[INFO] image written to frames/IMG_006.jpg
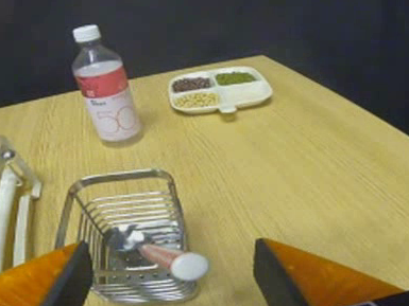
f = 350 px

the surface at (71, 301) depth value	0.112 m.
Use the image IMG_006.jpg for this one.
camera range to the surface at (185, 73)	0.666 m.
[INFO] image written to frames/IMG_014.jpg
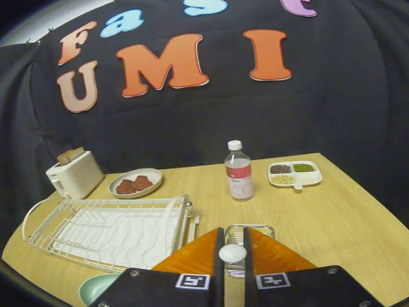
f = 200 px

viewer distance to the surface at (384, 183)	0.662 m.
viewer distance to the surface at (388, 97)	0.522 m.
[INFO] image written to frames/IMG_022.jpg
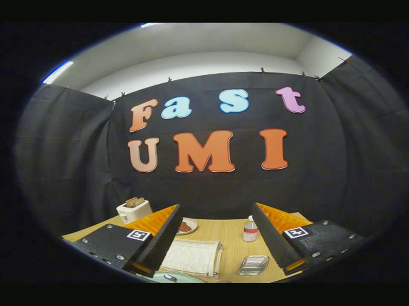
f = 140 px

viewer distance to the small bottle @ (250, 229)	0.405 m.
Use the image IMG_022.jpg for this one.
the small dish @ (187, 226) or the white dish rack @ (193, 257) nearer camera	The white dish rack.
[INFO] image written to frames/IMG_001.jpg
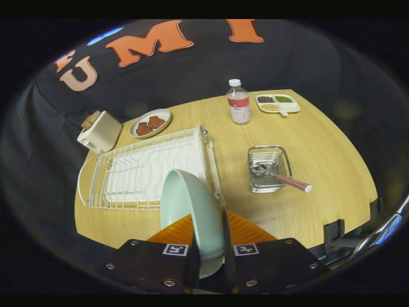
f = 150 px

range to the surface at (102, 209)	0.392 m.
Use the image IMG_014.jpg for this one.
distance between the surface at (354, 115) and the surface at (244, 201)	0.591 m.
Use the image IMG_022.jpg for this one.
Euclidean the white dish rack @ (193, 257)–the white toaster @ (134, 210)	0.371 m.
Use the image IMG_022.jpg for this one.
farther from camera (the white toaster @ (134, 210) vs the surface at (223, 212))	The surface at (223, 212).
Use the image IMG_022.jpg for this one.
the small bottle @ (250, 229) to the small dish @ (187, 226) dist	0.382 m.
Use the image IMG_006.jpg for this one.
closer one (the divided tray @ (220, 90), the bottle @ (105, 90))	The bottle.
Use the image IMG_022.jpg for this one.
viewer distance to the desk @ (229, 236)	0.557 m.
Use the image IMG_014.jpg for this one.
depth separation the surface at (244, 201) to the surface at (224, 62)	0.126 m.
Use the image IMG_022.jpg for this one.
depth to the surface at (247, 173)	0.704 m.
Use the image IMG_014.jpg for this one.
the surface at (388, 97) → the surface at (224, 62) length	0.688 m.
